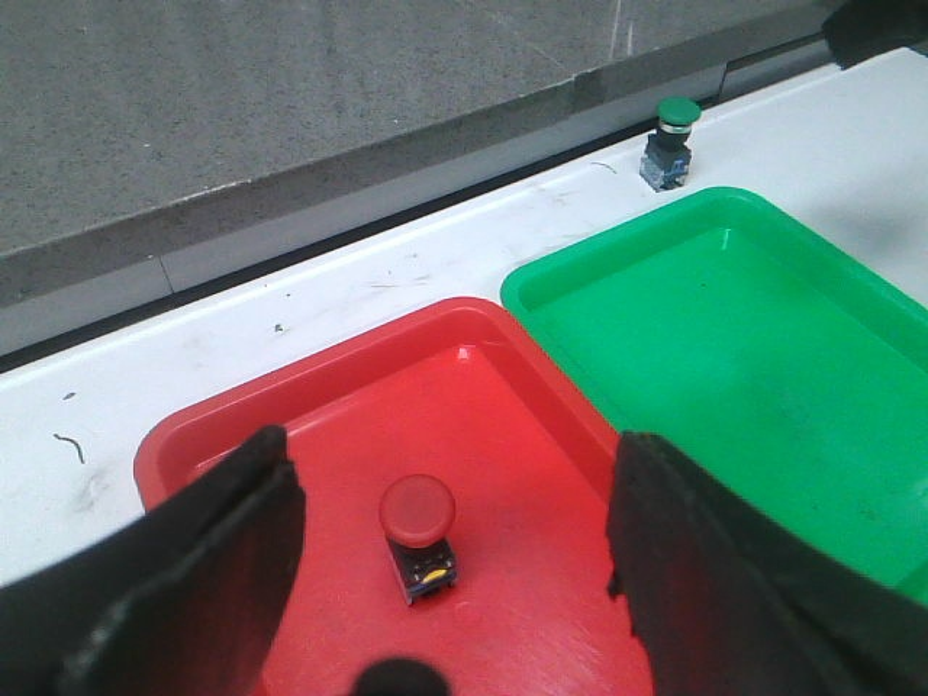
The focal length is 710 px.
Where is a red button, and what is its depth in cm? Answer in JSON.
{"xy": [416, 506], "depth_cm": 35.4}
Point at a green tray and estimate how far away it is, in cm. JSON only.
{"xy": [706, 319], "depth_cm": 55.0}
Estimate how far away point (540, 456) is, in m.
0.46
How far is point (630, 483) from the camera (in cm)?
10.8
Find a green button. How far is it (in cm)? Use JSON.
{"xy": [674, 109], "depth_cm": 62.4}
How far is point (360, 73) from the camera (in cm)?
62.3
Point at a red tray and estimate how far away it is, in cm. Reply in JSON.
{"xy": [442, 392], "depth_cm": 49.9}
